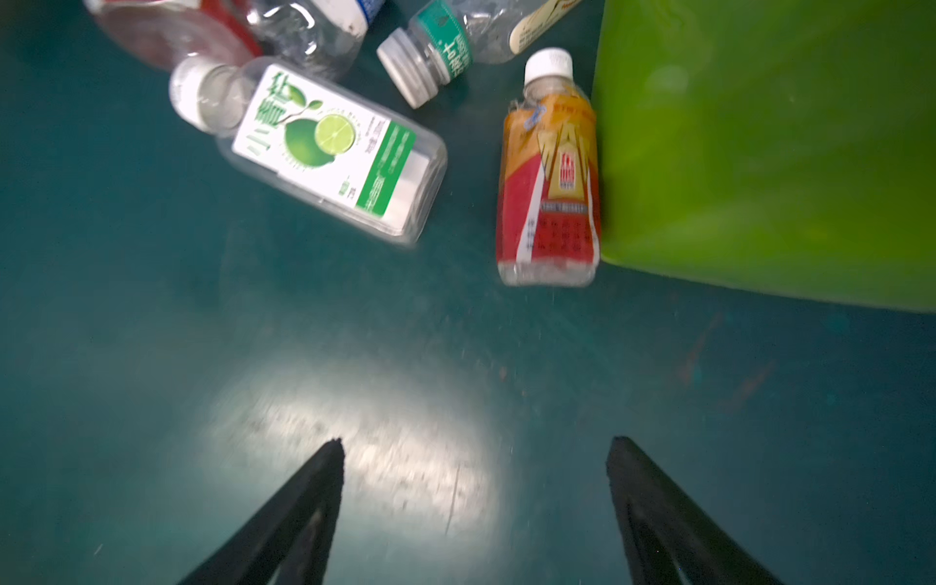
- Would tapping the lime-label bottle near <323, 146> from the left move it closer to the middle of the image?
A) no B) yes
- B) yes
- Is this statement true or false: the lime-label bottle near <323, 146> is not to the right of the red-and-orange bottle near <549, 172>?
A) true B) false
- A) true
